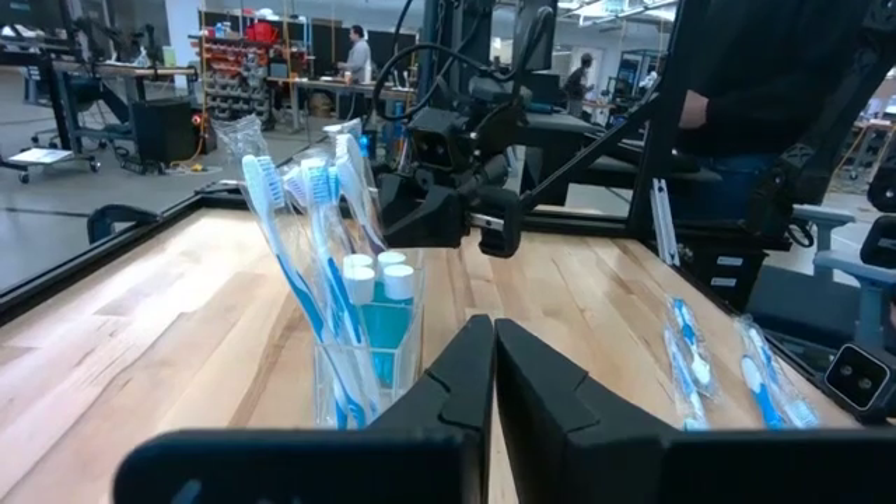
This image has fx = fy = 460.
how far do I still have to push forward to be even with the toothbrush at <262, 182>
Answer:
I'd say 0.139 m.
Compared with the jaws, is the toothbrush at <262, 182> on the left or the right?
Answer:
Left, I think.
